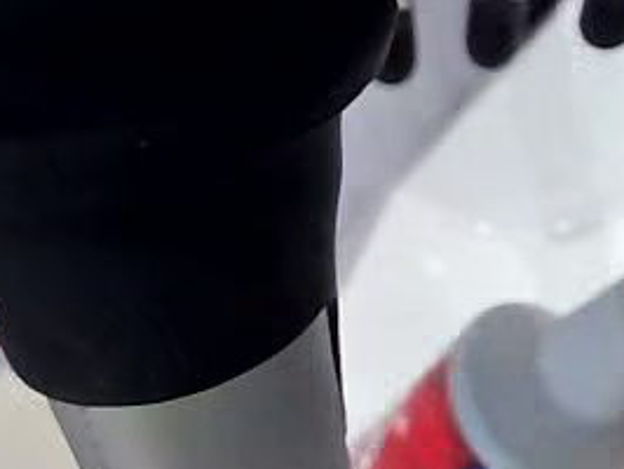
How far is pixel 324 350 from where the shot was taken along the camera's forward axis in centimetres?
8.9

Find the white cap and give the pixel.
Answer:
(615, 359)

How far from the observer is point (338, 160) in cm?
7.8

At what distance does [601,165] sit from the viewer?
1.441 feet

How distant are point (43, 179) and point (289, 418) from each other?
0.141 ft

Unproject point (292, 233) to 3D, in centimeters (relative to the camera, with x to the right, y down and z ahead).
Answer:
(-0.2, 0.0, 7.4)

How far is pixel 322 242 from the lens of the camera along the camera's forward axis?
79mm

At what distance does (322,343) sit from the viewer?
8.8 centimetres

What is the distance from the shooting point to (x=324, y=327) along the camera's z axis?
8.7 cm

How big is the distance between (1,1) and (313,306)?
45mm

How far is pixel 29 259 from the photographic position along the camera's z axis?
2.69 inches

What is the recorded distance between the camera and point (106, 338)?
0.246 feet

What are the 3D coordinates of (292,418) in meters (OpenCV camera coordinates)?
(-0.002, 0.021, 0.089)
